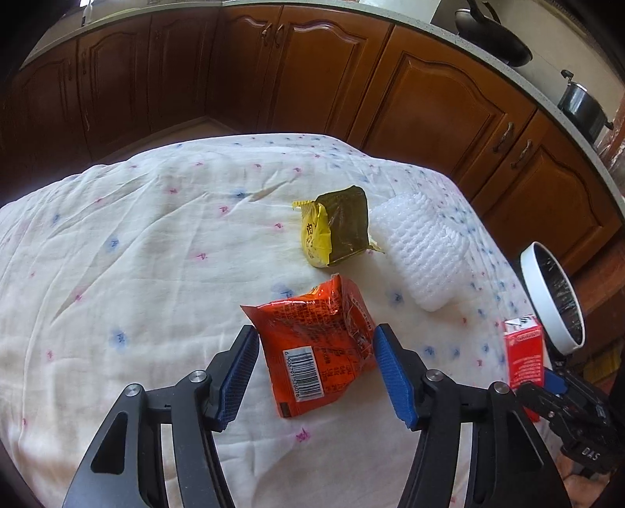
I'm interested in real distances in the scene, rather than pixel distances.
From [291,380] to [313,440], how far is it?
4.2cm

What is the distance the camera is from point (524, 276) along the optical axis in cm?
25.6

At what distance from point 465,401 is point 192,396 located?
92mm

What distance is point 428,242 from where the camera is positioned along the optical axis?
0.148 metres

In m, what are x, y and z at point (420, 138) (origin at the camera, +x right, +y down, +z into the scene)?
(0.314, -0.380, 0.613)

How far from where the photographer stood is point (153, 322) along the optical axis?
4.87 inches

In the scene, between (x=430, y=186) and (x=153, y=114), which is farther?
(x=153, y=114)

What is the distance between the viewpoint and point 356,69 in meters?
0.578

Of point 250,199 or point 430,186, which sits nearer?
point 250,199

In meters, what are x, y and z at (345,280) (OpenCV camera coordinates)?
(0.016, 0.007, 0.129)

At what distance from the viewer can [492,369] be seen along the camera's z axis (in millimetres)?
164

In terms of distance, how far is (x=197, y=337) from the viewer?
0.128 m

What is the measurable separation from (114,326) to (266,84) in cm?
104.0

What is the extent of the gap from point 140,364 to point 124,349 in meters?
0.015

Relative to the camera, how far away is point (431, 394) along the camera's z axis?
0.225ft

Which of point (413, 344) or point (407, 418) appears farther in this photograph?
point (413, 344)

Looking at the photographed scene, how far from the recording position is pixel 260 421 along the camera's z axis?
11.2 cm

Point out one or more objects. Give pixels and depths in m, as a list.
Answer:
- table (117, 273): 0.131 m
- orange packet (318, 348): 0.117 m
